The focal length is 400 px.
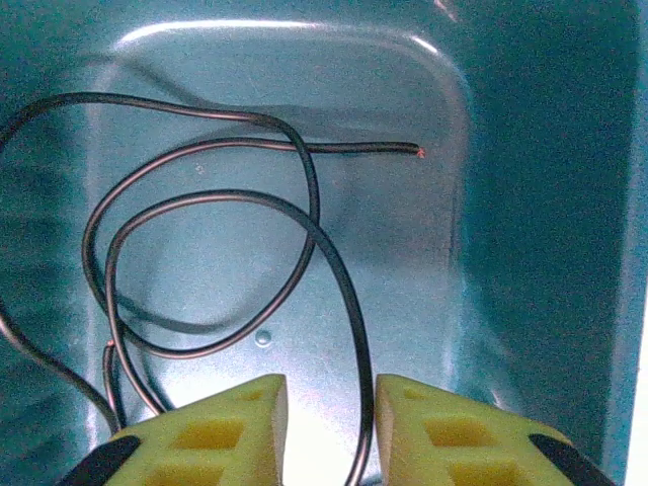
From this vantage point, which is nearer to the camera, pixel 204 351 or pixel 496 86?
pixel 496 86

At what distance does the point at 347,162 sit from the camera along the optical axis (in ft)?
0.43

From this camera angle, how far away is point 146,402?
14.1cm

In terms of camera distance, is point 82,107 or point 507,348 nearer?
point 507,348

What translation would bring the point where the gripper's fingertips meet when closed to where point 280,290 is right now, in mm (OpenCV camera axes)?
(-17, -20, 43)

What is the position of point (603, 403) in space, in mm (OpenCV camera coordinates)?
(52, 29, 73)

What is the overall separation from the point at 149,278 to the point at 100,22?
8.3cm

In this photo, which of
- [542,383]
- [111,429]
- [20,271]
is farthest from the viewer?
[111,429]

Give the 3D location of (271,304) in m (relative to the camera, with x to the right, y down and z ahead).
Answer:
(-0.018, 0.020, 0.136)

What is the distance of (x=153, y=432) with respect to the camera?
0.07 m

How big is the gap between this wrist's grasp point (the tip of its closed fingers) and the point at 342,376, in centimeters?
4.8

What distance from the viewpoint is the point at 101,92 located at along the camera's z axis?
0.12 metres

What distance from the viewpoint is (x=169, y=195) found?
0.14 metres

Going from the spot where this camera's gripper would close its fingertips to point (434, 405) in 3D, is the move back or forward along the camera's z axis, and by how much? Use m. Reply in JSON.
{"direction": "back", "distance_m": 0.020}

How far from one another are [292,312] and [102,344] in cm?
7.2

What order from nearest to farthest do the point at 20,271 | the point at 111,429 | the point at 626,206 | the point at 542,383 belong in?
the point at 626,206 → the point at 542,383 → the point at 20,271 → the point at 111,429

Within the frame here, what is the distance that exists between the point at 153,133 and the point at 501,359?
0.13 m

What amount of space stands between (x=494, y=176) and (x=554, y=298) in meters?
0.04

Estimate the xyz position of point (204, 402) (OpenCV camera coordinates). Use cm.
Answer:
(-2.3, 3.0, 7.5)

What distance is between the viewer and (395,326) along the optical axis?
136 millimetres

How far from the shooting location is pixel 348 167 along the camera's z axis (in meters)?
0.13

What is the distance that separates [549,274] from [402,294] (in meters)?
0.05

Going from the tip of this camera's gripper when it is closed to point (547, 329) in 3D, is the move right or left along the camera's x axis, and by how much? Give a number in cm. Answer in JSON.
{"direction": "right", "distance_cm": 5.0}

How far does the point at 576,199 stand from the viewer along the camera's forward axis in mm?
83

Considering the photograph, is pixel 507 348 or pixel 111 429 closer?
pixel 507 348

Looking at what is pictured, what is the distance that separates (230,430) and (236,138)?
94mm

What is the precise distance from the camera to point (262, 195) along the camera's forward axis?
132 mm
